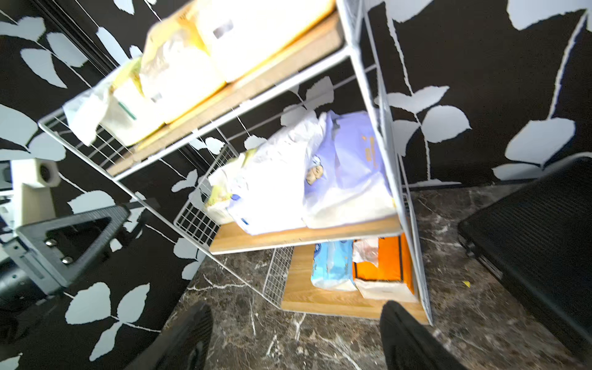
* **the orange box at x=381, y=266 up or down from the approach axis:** down
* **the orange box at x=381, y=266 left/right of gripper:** right
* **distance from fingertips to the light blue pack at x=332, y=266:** 13.5 inches
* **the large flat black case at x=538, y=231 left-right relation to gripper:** right
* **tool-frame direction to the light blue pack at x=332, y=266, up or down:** down
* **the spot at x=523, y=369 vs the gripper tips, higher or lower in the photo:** lower
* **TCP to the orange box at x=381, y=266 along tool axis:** 7.5 inches
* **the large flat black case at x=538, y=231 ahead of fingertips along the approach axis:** 6.9 inches
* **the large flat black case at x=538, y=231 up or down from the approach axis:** down
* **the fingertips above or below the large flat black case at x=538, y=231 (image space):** below
